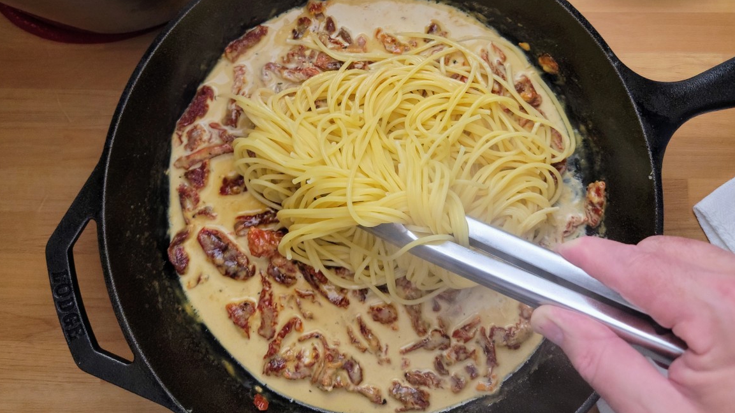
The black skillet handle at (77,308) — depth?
49.1 centimetres.
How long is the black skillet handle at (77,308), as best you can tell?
10.0 centimetres.
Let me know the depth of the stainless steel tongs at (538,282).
45.9 centimetres.
